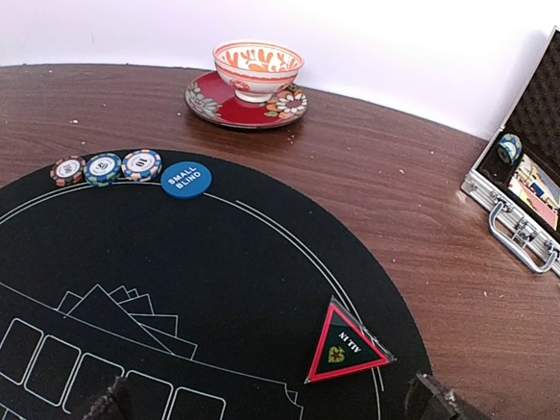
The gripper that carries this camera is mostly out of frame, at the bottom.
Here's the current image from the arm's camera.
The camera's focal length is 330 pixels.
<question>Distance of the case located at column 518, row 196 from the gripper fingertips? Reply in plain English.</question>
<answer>Straight-line range from the fingertips to the case: 38.6 centimeters.</answer>
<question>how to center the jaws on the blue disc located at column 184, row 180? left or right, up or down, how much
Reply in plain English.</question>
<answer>Aligning the claw with the blue disc located at column 184, row 180 in the end effector's frame takes 8.1 centimeters to the left and 0.8 centimeters up.</answer>
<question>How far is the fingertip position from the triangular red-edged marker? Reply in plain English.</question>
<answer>Distance from the claw tips to the triangular red-edged marker is estimated at 14.0 centimeters.</answer>
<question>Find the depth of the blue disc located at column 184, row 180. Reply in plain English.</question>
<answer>The picture puts the blue disc located at column 184, row 180 at a depth of 30.0 centimeters.</answer>
